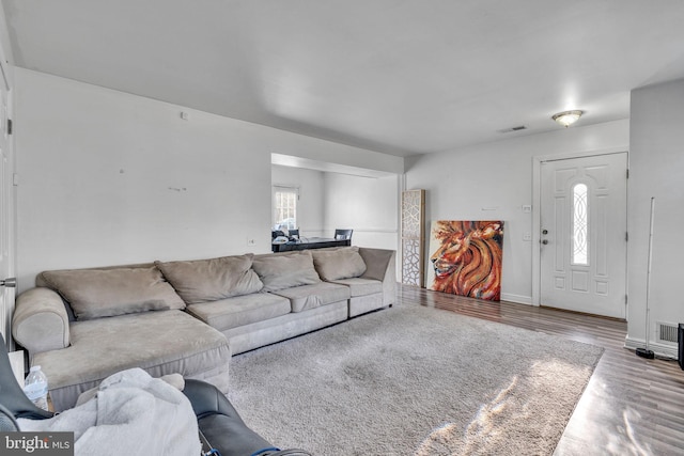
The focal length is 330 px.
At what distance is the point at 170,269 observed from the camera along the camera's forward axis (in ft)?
10.3

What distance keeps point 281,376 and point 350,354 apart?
695 millimetres

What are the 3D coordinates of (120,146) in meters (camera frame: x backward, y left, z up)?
(-3.14, 2.11, 0.77)

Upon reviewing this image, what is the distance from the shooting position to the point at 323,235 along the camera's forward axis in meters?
8.57

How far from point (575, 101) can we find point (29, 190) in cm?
515

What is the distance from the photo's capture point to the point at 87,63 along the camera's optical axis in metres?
2.59

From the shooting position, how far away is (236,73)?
2.76 m

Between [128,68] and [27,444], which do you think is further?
[128,68]

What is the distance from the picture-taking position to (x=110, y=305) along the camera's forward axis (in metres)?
2.59

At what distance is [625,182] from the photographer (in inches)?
159

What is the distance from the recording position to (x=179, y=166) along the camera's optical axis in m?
3.53

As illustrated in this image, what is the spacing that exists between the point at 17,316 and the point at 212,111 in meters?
2.57

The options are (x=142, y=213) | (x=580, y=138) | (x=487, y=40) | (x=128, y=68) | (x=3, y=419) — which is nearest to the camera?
(x=3, y=419)

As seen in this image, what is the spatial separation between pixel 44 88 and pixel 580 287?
6.23 metres

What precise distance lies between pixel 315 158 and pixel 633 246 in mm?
3764

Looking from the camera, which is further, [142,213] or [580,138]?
[580,138]

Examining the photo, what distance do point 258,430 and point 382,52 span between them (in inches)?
104

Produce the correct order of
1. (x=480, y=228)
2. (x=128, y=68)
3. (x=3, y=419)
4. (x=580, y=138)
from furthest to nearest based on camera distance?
(x=480, y=228) → (x=580, y=138) → (x=128, y=68) → (x=3, y=419)

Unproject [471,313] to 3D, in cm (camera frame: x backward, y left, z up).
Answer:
(-436, -171, -113)

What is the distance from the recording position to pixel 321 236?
8.57m

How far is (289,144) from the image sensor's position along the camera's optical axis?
4516mm

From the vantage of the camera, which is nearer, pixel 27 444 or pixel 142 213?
pixel 27 444

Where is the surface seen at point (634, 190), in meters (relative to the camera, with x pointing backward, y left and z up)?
(-3.13, -2.77, 0.35)
